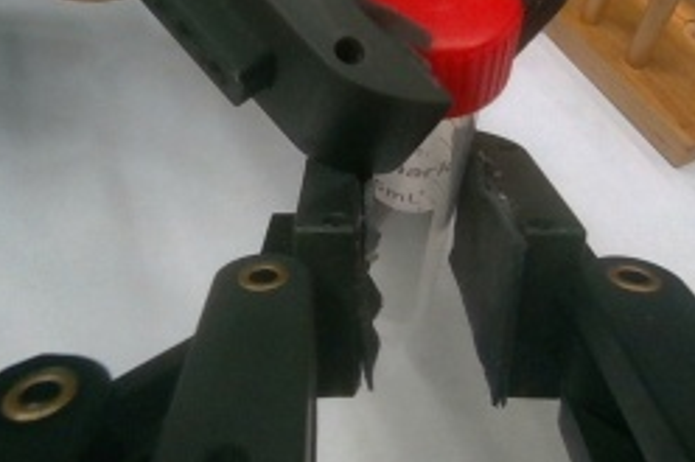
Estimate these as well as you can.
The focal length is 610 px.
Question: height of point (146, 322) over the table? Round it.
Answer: Its height is 0 cm.

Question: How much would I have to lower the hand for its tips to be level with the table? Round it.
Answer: I'd estimate 10 cm.

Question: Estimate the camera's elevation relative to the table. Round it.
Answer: It's 20 cm up.

